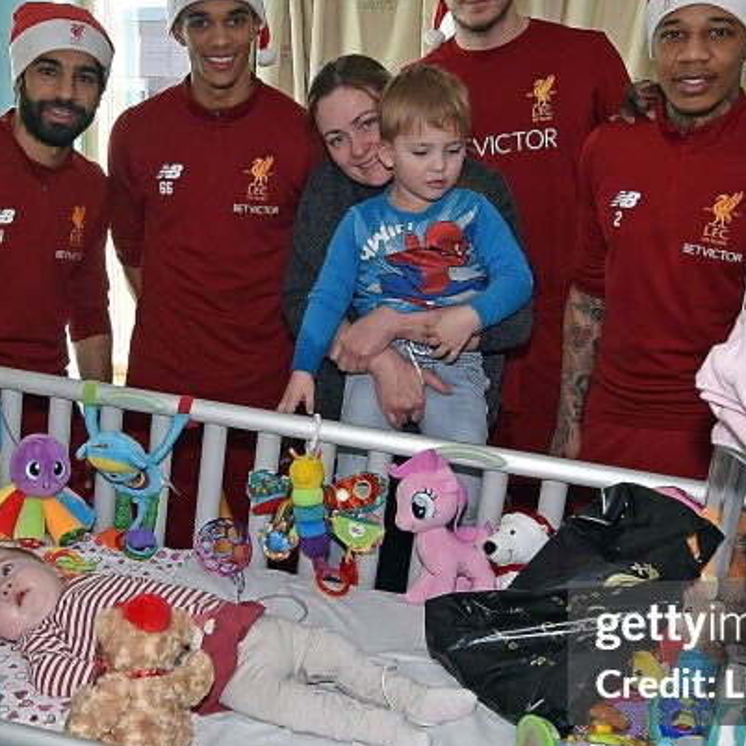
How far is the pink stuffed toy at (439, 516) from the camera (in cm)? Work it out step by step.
Endpoints: (424, 450), (452, 593)
Real size ≈ 24.6 cm
Size in pixels = √((452 − 424)² + (593 − 450)²) = 146 px
Focal length ≈ 1280 px
Distance from the camera = focal length × real size ÷ size in pixels = 1280 × 24.6 ÷ 146 = 215.7 cm
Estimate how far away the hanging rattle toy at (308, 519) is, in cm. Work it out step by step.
Endpoints: (250, 475), (379, 547)
Real size ≈ 26.0 cm
Size in pixels = √((379 − 250)² + (547 − 475)²) = 148 px
Distance from the camera = focal length × real size ÷ size in pixels = 1280 × 26.0 ÷ 148 = 224.9 cm
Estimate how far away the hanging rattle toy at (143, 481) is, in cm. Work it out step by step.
Endpoints: (88, 384), (148, 557)
Real size ≈ 33.7 cm
Size in pixels = √((148 − 88)² + (557 − 384)²) = 183 px
Distance from the camera = focal length × real size ÷ size in pixels = 1280 × 33.7 ÷ 183 = 235.7 cm
